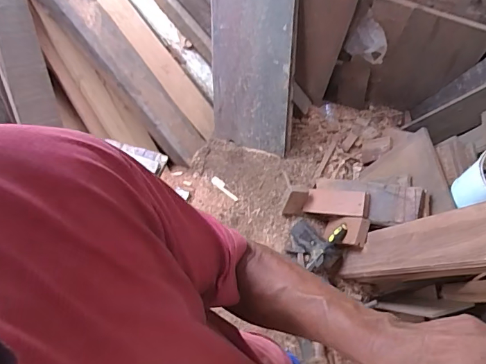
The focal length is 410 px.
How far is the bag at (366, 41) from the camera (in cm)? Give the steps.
Edge pixels: (371, 12), (349, 56)
Real size ~ 17.5 cm
Size in the image = sqrt((371 - 349)**2 + (56 - 12)**2) = 49 px
Distance = focal length * real size / size in the image = 410 * 17.5 / 49 = 146.4 cm
